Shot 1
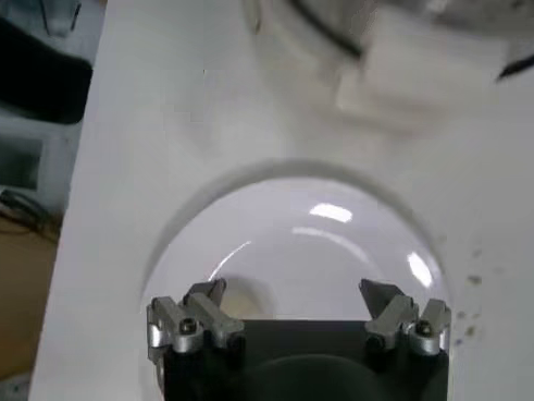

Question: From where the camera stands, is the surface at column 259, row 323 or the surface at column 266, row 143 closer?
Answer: surface at column 259, row 323

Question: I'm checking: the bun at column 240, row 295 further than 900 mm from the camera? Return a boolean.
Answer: false

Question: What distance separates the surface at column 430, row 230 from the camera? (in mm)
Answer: 391

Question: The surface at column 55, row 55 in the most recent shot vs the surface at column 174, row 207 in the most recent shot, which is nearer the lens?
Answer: surface at column 174, row 207 in the most recent shot

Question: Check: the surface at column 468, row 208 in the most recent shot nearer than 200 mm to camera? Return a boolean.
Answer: false

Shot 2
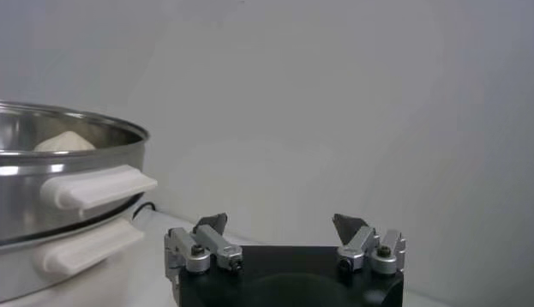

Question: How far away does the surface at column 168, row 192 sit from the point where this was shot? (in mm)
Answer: 627

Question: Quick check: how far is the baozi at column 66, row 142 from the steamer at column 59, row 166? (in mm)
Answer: 183

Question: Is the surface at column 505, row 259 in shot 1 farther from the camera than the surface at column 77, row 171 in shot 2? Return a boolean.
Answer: true

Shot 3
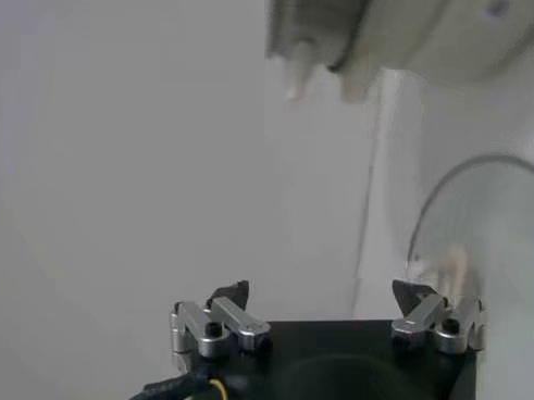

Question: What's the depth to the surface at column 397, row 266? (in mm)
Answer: 498

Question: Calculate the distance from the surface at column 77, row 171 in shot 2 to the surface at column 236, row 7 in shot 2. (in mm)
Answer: 438

